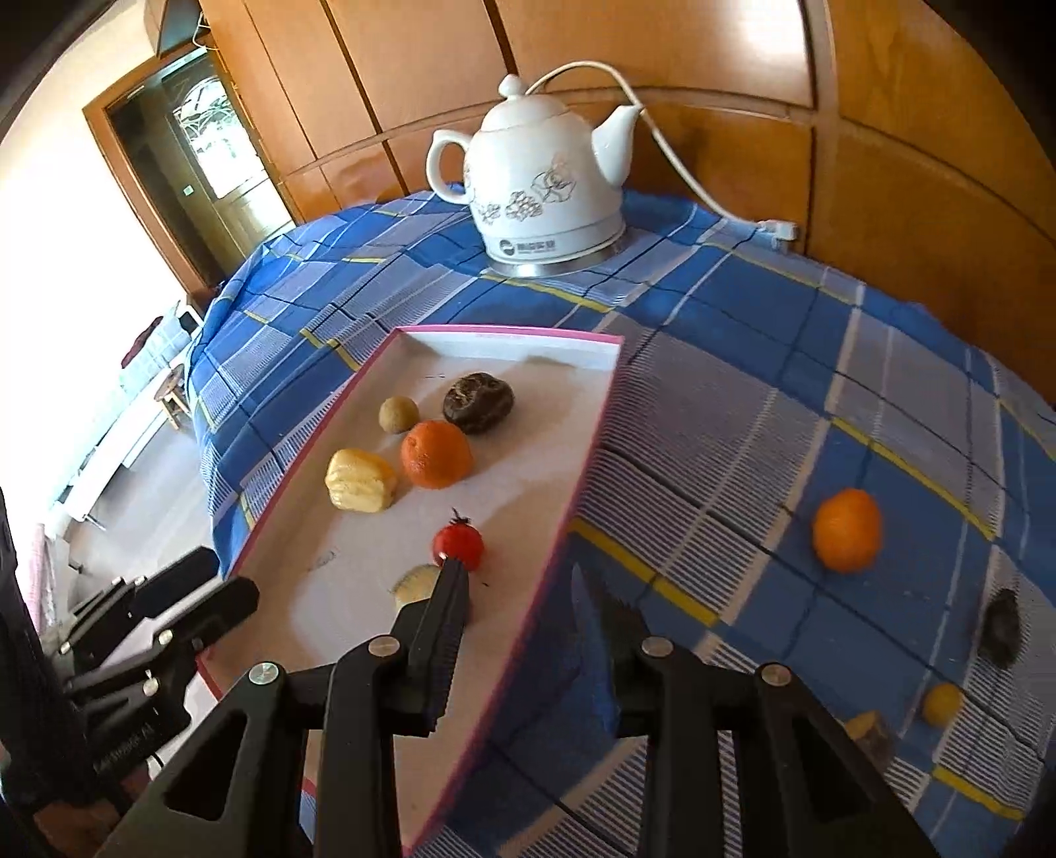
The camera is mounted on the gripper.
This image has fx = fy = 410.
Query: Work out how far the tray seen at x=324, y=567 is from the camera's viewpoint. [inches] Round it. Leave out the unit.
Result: 9
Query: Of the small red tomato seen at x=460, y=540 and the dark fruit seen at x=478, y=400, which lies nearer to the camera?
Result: small red tomato
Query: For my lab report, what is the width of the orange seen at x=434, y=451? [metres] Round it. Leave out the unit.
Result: 0.04
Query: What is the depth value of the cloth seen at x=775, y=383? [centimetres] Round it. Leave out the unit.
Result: 23
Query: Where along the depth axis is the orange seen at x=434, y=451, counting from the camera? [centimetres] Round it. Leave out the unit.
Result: 21
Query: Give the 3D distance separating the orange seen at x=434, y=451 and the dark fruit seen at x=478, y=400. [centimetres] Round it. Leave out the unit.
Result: 4
